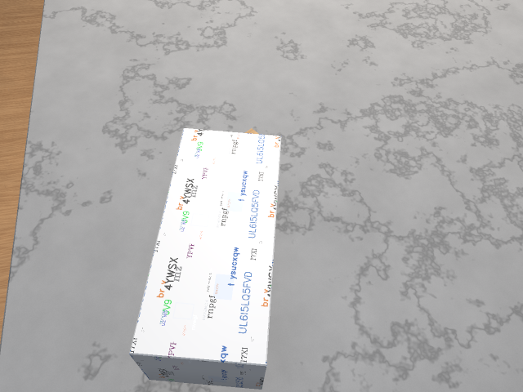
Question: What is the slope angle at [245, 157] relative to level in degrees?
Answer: 0°

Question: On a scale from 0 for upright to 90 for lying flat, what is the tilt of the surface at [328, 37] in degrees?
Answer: 90°

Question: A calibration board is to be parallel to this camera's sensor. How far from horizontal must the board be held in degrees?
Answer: 35°

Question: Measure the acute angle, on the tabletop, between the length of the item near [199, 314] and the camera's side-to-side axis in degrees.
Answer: 86°

